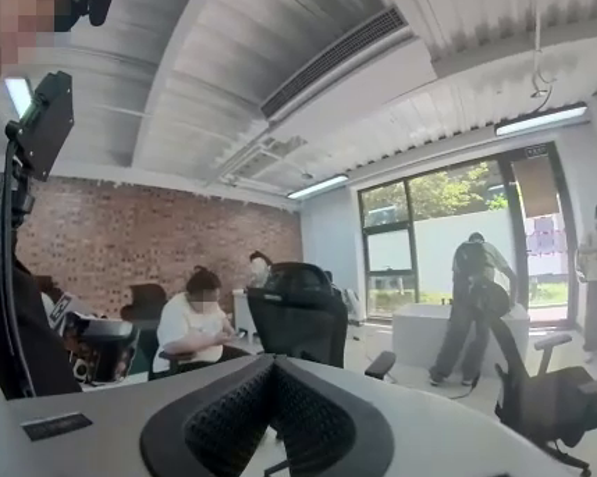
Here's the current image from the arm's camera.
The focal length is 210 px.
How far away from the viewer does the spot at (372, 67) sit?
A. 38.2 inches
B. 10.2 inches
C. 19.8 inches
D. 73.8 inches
D
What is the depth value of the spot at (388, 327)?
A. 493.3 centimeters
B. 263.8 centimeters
A
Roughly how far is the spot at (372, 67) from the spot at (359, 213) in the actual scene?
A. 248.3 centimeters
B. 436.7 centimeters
B
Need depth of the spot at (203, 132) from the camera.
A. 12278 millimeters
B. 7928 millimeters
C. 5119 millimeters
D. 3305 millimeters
D
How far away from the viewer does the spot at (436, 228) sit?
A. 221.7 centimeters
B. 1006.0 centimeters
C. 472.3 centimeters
C
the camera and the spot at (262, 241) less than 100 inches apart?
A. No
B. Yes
A
